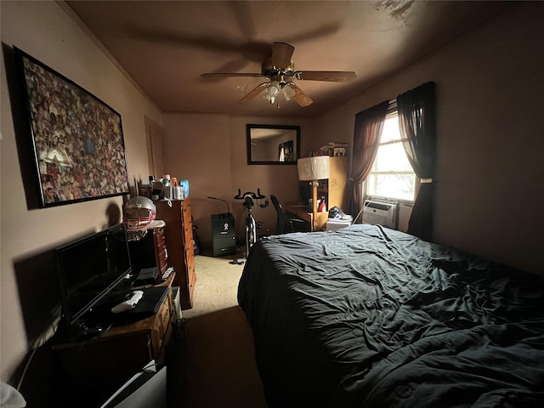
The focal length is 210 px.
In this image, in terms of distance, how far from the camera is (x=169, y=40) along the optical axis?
5.53ft

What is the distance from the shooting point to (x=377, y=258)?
162 cm

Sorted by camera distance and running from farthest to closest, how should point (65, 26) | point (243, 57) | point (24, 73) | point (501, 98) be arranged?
point (243, 57)
point (501, 98)
point (65, 26)
point (24, 73)

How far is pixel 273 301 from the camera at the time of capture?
135cm

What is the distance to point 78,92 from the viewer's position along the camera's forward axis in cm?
133

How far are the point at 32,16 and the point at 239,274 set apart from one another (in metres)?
2.77

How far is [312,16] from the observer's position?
1.46 metres

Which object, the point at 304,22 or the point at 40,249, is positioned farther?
the point at 304,22

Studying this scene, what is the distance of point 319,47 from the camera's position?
1.82 meters

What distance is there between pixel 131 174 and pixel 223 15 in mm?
1636

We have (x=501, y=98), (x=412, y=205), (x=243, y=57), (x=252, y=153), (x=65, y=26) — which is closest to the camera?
(x=65, y=26)

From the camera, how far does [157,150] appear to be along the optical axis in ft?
10.7

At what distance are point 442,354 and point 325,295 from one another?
0.51 meters

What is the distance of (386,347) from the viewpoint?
78 centimetres

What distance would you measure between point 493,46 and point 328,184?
2.06m

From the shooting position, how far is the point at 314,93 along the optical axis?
298 centimetres

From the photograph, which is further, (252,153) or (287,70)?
(252,153)

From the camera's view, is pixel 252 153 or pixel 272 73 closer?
pixel 272 73

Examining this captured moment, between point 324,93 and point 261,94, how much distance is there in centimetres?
88

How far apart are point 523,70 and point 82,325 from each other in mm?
3051

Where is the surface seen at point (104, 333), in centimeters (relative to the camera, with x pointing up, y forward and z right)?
(-64, 106, -83)

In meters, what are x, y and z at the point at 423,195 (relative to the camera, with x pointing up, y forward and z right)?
(0.09, 2.09, 1.49)

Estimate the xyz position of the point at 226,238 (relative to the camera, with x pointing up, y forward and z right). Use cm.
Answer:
(-58, 360, -77)
